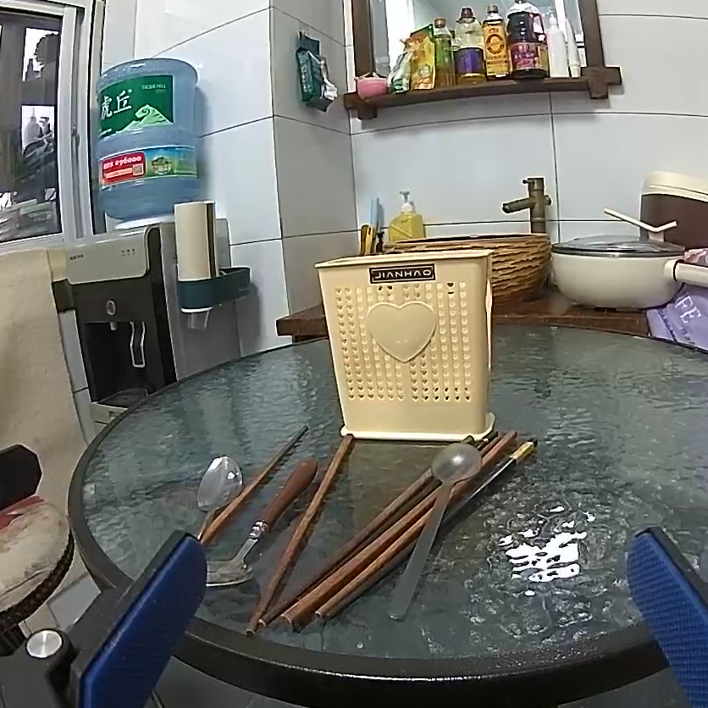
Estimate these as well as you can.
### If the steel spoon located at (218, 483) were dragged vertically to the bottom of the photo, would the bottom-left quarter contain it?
yes

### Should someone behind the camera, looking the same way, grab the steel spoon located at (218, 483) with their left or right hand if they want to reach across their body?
right

